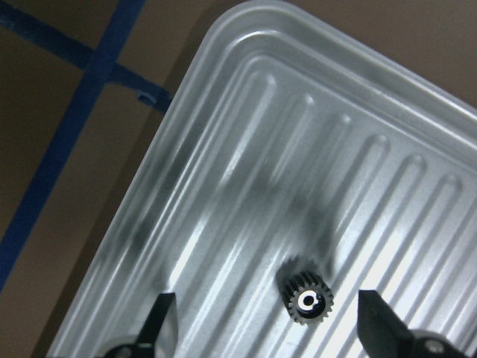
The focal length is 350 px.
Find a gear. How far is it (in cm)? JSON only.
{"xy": [307, 294], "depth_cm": 15.5}
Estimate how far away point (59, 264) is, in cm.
15.9
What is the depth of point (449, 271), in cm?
16.6
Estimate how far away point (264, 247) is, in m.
0.161
